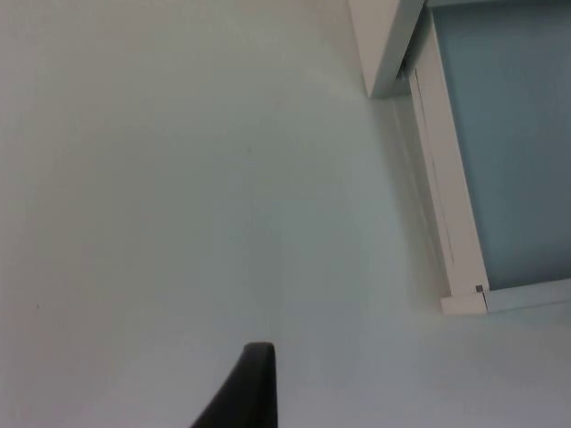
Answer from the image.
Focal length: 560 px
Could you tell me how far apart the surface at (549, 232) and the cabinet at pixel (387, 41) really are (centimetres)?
Straight line: 15.6 cm.

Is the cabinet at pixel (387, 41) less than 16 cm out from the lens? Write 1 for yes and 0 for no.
0

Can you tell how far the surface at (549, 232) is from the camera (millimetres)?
353 mm or so.

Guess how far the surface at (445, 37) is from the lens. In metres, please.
Close to 0.359 m.

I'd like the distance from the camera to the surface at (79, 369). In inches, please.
It's about 14.1 in away.

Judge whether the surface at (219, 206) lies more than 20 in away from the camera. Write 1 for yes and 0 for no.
0

